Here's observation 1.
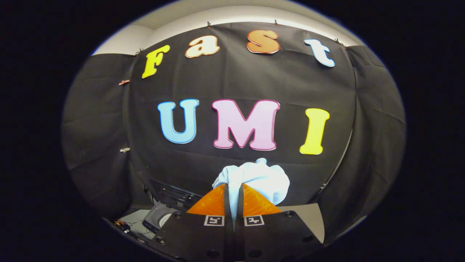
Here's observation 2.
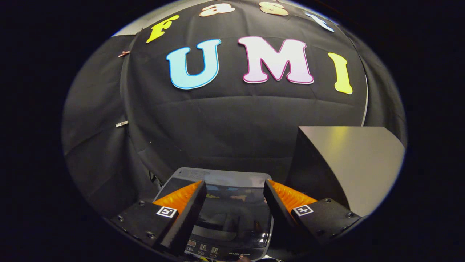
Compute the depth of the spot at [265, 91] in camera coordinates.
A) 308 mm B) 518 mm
B
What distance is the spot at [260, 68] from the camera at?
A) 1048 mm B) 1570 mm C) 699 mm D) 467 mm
D
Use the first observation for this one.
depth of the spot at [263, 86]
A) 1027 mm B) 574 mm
B
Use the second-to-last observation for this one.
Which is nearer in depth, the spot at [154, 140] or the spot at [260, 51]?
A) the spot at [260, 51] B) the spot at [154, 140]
A
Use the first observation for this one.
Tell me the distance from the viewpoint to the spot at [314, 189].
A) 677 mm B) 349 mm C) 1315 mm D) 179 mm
A
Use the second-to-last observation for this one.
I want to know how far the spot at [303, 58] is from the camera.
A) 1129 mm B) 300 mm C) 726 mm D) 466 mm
D
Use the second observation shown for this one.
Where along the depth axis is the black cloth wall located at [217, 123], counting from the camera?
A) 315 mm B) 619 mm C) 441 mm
B
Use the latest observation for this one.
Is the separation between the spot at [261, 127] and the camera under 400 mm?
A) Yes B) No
B
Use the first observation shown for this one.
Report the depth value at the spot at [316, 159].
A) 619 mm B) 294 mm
A
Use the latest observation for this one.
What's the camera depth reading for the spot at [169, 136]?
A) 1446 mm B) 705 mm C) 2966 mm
B
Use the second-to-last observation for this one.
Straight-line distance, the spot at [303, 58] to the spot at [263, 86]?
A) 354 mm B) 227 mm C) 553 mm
A
